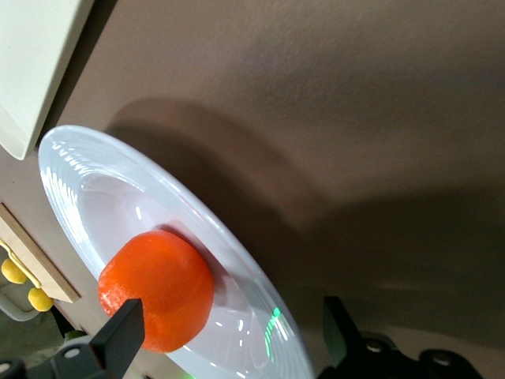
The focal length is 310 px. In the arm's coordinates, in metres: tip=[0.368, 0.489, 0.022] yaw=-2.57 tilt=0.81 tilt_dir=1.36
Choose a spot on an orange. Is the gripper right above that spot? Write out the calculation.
Orange: at (156, 268)
Going straight down, the gripper lands at: (259, 272)
Error right in the image ≈ -0.049 m
Error up in the image ≈ 0.003 m
Image right, in the arm's axes = (cos(yaw), sin(yaw)) = (cos(-2.57), sin(-2.57)) = (-0.841, -0.541)
Image up, in the arm's axes = (-sin(yaw), cos(yaw)) = (0.541, -0.841)
Move = error right * image right + error up * image up = -0.049 * (-0.841, -0.541) + 0.003 * (0.541, -0.841) = (0.043, 0.024) m
New position = tip + move = (0.368, 0.489) + (0.043, 0.024) = (0.411, 0.513) m
Distance to move = sqrt(0.043^2 + 0.024^2) = 0.049 m
Lined up (within 0.02 m)? 0.049 >= 0.02, so no
